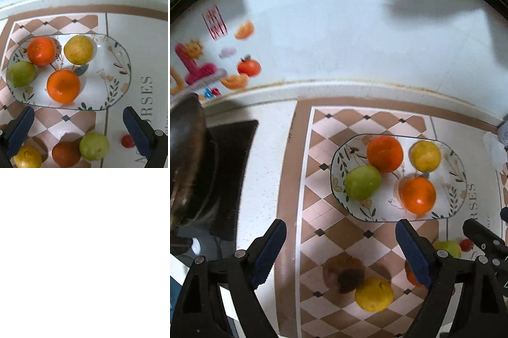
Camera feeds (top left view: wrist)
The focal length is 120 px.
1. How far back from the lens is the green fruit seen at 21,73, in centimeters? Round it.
Estimated at 22cm.
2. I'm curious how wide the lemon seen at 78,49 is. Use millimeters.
That'd be about 57mm.
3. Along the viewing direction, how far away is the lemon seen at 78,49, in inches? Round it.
I'd estimate 8in.
